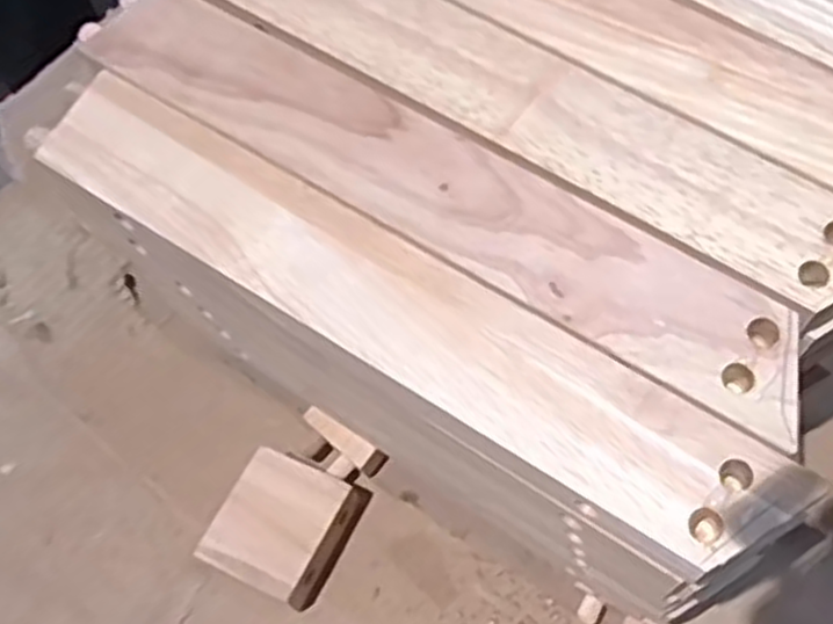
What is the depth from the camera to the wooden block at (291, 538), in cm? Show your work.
Opposite edges: (312, 464), (247, 586)
Physical size across the view ≈ 7.0 cm
Apparent size = √((312 − 247)² + (586 − 464)²) = 138 px
Focal length ≈ 890 px
Depth = focal length × physical size / apparent size = 890 × 7.0 / 138 = 45.1 cm
